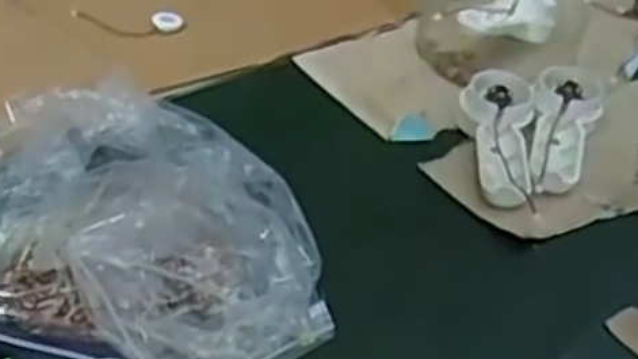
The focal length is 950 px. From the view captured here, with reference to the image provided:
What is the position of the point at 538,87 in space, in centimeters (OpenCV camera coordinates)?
(14.5, -6.1, 66.0)

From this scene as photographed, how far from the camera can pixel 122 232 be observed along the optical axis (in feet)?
1.545

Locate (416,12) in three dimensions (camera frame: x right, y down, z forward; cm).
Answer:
(7.3, -12.7, 73.9)

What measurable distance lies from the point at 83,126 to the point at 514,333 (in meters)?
0.265

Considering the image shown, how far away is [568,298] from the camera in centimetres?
55.1

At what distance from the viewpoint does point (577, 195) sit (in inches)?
23.96

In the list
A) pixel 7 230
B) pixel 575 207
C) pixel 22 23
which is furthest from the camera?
pixel 22 23

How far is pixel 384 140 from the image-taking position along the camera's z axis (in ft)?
2.068

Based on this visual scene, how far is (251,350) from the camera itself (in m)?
0.461

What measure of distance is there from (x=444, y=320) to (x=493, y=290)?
1.44 inches

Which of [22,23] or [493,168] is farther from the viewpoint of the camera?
[22,23]

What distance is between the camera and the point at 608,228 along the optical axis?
0.598 metres

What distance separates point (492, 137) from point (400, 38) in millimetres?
131

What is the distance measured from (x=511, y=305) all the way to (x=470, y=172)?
101 mm

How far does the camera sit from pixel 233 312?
49.1 centimetres

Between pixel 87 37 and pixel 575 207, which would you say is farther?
pixel 87 37

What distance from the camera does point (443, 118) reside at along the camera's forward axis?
25.91 inches

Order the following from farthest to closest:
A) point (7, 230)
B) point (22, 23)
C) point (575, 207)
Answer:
point (22, 23)
point (575, 207)
point (7, 230)

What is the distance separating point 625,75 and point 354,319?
33.0 cm

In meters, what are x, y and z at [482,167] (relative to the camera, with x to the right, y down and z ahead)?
(0.102, -0.008, 0.618)

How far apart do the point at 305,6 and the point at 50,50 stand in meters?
0.211

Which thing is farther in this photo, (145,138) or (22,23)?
(22,23)

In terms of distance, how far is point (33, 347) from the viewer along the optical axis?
0.452 m
